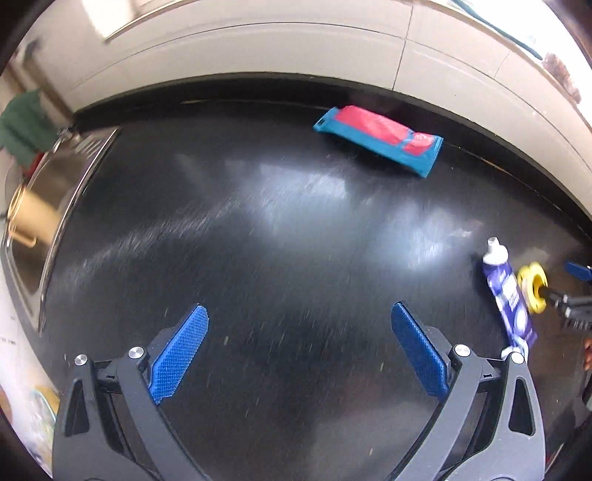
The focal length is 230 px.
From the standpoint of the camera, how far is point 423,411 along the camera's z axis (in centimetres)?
13.2

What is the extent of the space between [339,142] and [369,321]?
7.34 inches

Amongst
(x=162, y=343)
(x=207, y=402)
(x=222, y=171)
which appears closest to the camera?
(x=162, y=343)

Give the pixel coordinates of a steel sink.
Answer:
[60, 171]

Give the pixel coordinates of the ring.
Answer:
(531, 291)

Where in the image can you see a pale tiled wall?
(259, 41)

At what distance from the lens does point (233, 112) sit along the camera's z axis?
262 millimetres

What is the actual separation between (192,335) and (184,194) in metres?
0.172

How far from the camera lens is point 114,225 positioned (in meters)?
0.209

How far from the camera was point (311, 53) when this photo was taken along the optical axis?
0.666 feet

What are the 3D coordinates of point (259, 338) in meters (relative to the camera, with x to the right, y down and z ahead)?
(-0.030, 0.081, 0.166)

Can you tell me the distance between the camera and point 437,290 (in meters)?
0.172

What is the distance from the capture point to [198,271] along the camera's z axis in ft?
0.614

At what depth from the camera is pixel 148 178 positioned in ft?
0.756

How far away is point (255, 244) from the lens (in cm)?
19.4

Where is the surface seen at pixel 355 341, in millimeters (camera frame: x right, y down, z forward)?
(46, 83, 161)

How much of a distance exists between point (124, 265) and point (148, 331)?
0.079 metres

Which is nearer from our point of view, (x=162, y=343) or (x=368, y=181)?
(x=162, y=343)

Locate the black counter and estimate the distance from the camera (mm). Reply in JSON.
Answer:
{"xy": [278, 241], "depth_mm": 195}

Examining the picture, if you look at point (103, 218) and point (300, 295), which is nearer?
point (300, 295)

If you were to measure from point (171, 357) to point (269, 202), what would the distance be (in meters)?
0.162

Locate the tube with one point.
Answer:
(509,296)
